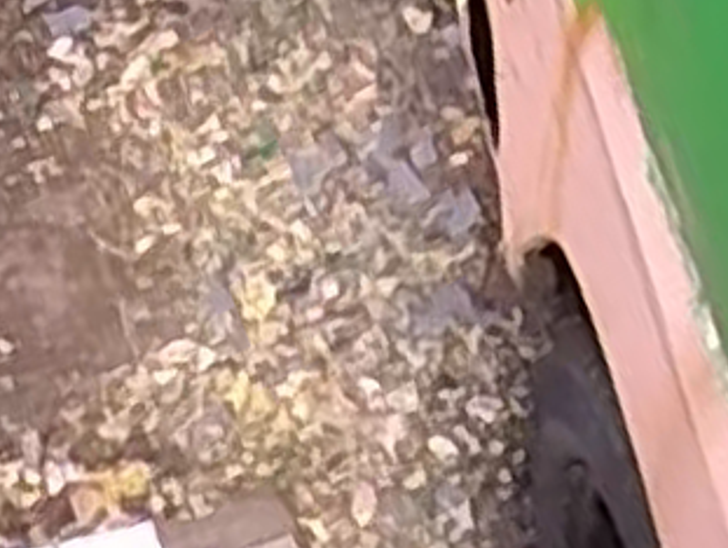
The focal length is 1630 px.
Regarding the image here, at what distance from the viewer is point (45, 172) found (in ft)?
5.105

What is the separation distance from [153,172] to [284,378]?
257mm

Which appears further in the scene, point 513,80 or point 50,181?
point 50,181

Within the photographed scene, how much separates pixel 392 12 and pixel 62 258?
1.399 ft

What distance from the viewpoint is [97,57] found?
5.366ft

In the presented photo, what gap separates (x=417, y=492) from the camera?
1.418 m

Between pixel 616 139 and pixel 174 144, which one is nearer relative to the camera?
pixel 616 139

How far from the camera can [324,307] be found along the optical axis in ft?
4.901

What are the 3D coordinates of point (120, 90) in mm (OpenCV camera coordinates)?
(-244, -184, 1617)

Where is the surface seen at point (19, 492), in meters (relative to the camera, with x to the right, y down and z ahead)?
(-0.304, 0.194, 1.431)

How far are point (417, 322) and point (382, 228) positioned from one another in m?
0.101

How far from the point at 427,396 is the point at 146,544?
55.1 centimetres

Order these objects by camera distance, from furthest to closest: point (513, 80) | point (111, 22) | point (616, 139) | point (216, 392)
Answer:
point (111, 22), point (216, 392), point (513, 80), point (616, 139)

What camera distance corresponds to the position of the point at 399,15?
1.658 metres

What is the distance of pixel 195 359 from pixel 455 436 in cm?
23.9

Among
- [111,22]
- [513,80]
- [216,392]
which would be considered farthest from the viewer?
[111,22]

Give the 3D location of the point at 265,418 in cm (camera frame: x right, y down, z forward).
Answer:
(-8.7, 12.6, 143.9)

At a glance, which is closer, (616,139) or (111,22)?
(616,139)

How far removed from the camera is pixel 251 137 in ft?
5.205

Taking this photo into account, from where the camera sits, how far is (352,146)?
1585 millimetres

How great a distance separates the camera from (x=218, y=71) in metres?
1.627

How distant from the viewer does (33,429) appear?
1441 mm

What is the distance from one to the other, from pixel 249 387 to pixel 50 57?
42.8 cm
